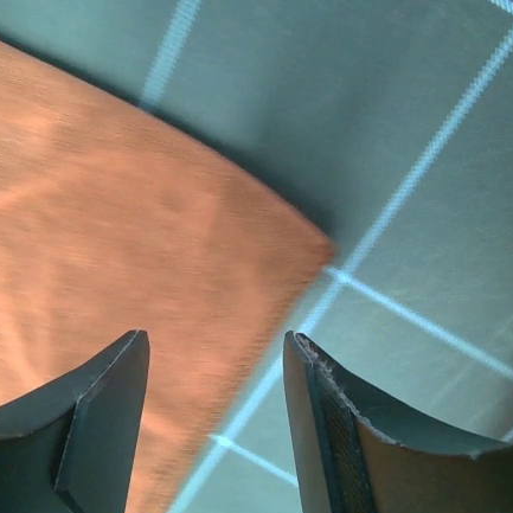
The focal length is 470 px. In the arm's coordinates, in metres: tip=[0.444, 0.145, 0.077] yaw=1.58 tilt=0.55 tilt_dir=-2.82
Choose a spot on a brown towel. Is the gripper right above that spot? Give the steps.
Brown towel: pixel (29, 219)
Spot straight below the gripper: (240, 279)
Gap right in the picture ≈ -0.100 m
Gap up in the picture ≈ 0.021 m
Picture right, in the arm's axes = (cos(yaw), sin(yaw)) = (cos(1.58), sin(1.58)) = (-0.009, 1.000)
Picture up, in the arm's axes = (-sin(yaw), cos(yaw)) = (-1.000, -0.009)
Move = gap right × picture right + gap up × picture up = -0.100 × (-0.009, 1.000) + 0.021 × (-1.000, -0.009) = (-0.020, -0.100) m
New position = tip + move = (0.444, 0.145) + (-0.020, -0.100) = (0.424, 0.045) m
Distance to move = √((-0.020)² + (-0.100)²) = 0.102 m
Lined up (within 0.02 m)? 0.102 ≥ 0.02, so no
